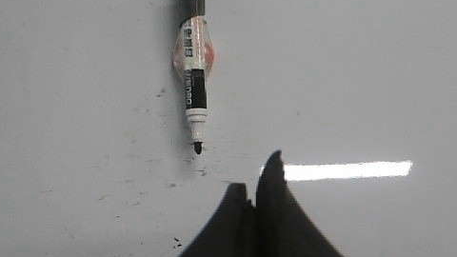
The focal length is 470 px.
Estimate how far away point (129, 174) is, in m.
0.329
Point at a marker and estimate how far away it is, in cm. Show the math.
Pixel: (193, 59)
Edges: (172, 57), (213, 57)
Span in the image = 213 - 172 = 41 px
True span ~ 2.9 cm
Distance = focal length * true span / span in the image = 470 * 2.9 / 41 = 33.2 cm
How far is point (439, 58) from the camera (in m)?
0.362
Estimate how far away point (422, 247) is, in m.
0.331
